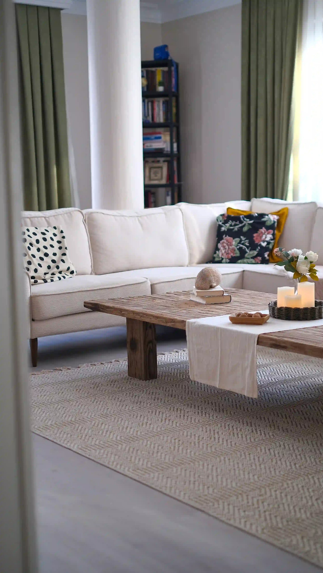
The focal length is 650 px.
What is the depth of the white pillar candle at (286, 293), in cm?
287.5
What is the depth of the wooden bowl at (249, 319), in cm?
273.2
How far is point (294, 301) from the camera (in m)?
2.83
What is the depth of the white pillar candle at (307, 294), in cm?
284.4
